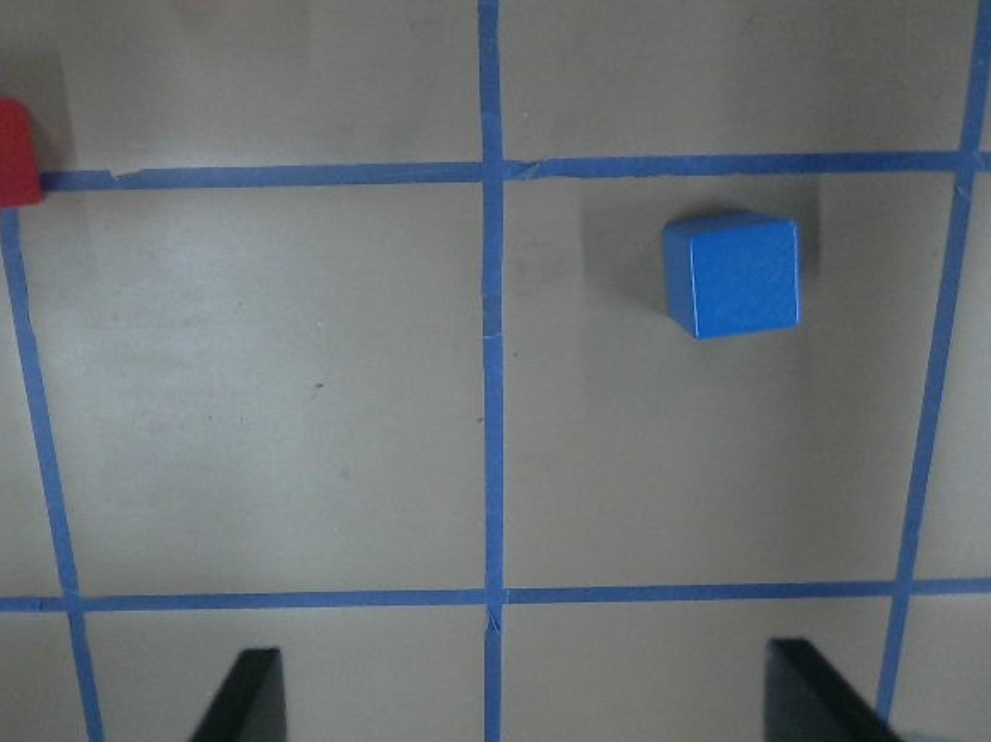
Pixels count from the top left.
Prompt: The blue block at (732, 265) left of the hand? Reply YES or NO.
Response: NO

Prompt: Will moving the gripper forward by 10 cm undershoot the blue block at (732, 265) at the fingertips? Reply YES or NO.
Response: YES

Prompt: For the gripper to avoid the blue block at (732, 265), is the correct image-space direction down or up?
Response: down

